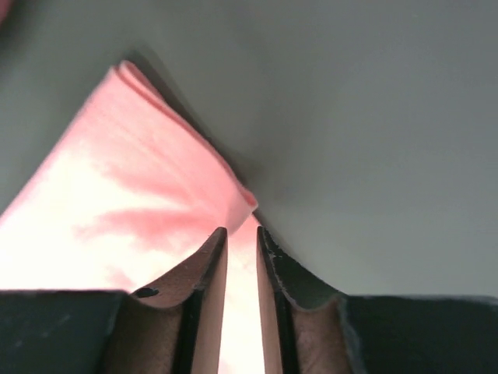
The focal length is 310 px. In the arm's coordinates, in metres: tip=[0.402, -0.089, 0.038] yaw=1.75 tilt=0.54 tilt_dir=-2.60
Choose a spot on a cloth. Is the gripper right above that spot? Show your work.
Cloth: pixel (132, 190)
Where the gripper would land: (247, 217)
Offset right in the image ≈ -0.064 m
Offset up in the image ≈ 0.011 m
Image right, in the arm's axes = (cos(yaw), sin(yaw)) = (cos(1.75), sin(1.75)) = (-0.178, 0.984)
Image up, in the arm's axes = (-sin(yaw), cos(yaw)) = (-0.984, -0.178)
Move = offset right * image right + offset up * image up = -0.064 * (-0.178, 0.984) + 0.011 * (-0.984, -0.178) = (0.001, -0.065) m
Goal = tip + move = (0.402, -0.089) + (0.001, -0.065) = (0.403, -0.154) m
Length of the move = sqrt(0.001^2 + (-0.065)^2) = 0.065 m
Lined up (within 0.02 m)? 0.065 >= 0.02, so no
